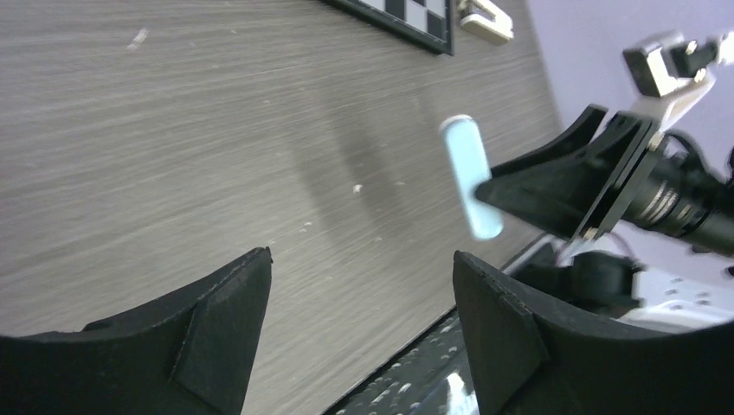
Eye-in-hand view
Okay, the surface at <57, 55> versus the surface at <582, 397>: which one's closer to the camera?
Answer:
The surface at <582, 397>
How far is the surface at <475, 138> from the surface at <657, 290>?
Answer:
351 mm
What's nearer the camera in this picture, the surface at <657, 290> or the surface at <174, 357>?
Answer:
The surface at <174, 357>
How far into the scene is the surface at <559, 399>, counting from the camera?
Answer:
68 mm
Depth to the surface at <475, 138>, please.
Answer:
286 mm
